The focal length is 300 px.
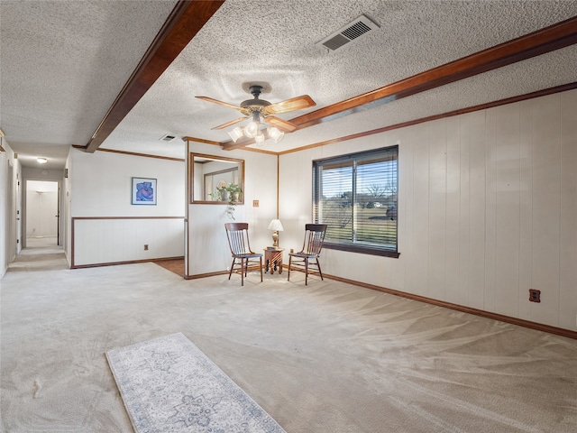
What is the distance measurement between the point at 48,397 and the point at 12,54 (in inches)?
99.3

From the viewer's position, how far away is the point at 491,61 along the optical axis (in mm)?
2273

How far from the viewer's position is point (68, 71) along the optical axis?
8.82 feet

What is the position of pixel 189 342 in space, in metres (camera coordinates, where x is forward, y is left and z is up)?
(2.59, 0.84, -1.07)

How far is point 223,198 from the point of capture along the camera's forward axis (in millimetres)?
5625

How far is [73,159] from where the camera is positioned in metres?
5.89

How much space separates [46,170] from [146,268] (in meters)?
5.93

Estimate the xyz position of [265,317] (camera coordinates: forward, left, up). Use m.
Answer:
(3.21, 0.24, -1.07)

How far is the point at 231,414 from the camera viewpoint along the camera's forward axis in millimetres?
1671

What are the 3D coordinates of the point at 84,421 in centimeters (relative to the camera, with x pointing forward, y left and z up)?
(161, 108, -109)

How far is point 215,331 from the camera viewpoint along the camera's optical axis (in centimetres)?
284

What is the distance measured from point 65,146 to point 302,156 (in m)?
4.66

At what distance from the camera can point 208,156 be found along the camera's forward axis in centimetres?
522

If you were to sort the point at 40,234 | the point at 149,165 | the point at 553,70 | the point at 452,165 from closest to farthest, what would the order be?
the point at 553,70 → the point at 452,165 → the point at 149,165 → the point at 40,234

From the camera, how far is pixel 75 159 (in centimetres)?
593

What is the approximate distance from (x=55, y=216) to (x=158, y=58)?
12.8m

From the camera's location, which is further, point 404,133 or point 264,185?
point 264,185

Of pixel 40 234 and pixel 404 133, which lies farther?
pixel 40 234

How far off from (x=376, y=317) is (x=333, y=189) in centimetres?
244

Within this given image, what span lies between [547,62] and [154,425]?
12.1ft

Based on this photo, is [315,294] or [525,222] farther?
[315,294]

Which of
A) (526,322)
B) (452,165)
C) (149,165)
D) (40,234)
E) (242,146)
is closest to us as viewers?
(526,322)

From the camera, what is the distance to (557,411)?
1.74 meters
